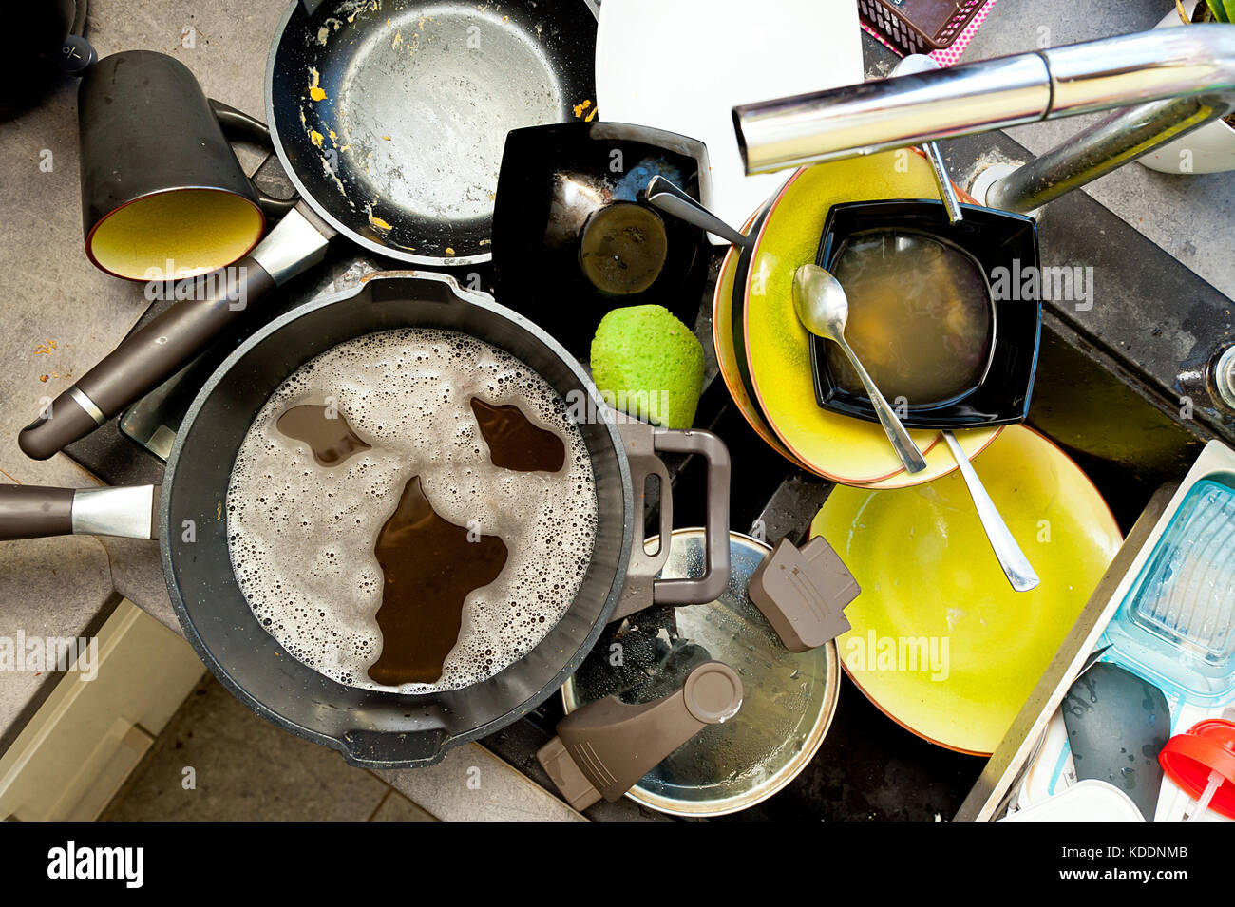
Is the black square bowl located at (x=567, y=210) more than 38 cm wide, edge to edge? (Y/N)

N

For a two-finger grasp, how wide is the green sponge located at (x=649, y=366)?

~6.8 cm

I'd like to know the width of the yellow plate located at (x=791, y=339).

~18.0 cm

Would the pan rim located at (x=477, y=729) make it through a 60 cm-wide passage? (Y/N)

Y

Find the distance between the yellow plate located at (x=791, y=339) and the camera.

~55.7 cm

